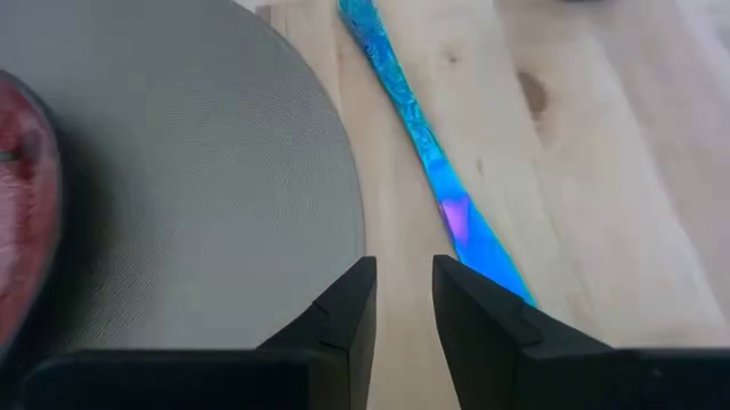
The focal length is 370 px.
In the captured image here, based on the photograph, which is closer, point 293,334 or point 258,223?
point 293,334

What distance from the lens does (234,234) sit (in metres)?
0.168

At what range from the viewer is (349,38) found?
20.4 cm

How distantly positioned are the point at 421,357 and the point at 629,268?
0.091 meters

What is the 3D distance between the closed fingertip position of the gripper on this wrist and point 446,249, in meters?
0.052

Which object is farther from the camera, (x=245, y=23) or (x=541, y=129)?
(x=245, y=23)

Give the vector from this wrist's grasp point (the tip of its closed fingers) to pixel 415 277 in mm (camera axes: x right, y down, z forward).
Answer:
(10, 10, 44)

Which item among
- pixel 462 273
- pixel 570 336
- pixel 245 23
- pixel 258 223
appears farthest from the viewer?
pixel 245 23

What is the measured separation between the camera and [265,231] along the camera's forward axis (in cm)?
16.7

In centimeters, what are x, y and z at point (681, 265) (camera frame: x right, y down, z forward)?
(12.5, 2.3, 14.5)

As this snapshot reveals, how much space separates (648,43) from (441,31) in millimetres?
104

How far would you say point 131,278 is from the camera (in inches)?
6.47

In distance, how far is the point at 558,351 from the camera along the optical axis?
5.5 cm

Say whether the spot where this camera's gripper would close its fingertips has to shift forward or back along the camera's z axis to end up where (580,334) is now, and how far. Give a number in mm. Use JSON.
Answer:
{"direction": "back", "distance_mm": 48}

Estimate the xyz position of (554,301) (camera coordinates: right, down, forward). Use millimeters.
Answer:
(74, 37, 145)

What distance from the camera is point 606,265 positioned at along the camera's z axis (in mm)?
148

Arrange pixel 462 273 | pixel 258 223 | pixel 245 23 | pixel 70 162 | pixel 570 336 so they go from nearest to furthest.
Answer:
pixel 570 336
pixel 462 273
pixel 258 223
pixel 70 162
pixel 245 23

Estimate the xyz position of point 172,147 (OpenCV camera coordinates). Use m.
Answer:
(-0.100, -0.031, 0.189)

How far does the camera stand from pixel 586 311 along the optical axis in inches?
5.60

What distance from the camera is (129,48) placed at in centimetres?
21.7

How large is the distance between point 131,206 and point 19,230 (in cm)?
4.6

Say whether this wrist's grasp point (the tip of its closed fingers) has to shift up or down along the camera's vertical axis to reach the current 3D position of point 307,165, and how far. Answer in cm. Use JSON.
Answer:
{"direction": "up", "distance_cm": 3.9}

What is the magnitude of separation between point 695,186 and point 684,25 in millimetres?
92

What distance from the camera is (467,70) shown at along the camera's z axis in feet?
0.621

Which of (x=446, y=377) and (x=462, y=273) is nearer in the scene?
(x=462, y=273)

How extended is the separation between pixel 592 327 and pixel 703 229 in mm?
64

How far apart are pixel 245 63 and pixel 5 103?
0.119 m
